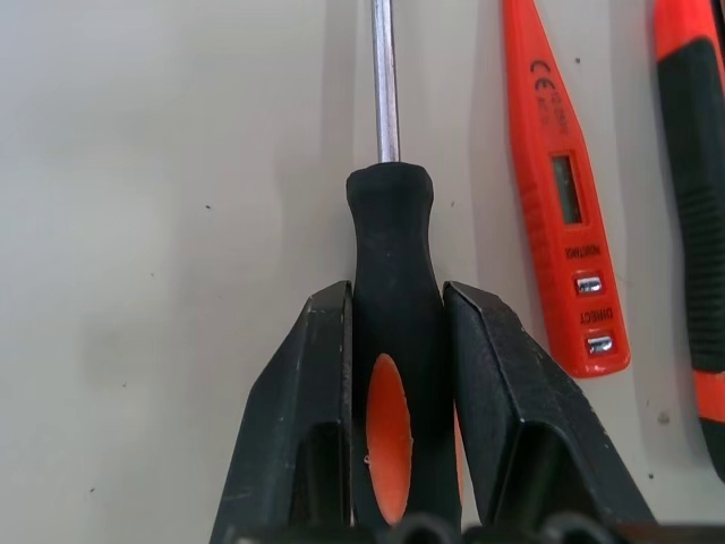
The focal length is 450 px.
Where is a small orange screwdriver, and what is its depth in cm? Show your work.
Pixel: (561, 193)
Edges: (520, 194), (594, 179)
Apparent size = √((594 - 520)² + (194 - 179)²) = 76 px
True size ≈ 1.7 cm
Distance from the camera = focal length × true size / apparent size = 450 × 1.7 / 76 = 10.1 cm
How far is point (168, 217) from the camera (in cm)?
10.2
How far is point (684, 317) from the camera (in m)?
0.119
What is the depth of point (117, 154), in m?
0.102
